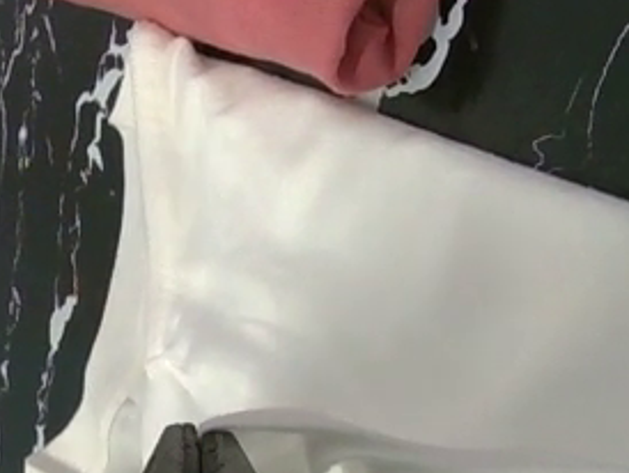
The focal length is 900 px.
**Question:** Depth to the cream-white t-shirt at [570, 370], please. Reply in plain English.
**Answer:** From the lens, the cream-white t-shirt at [570, 370] is about 8.0 in away.

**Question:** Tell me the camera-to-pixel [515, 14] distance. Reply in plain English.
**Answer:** Looking through the camera, pixel [515, 14] is about 8.8 in away.

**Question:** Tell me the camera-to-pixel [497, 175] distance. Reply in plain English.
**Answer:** The distance from the camera to pixel [497, 175] is 8.6 in.

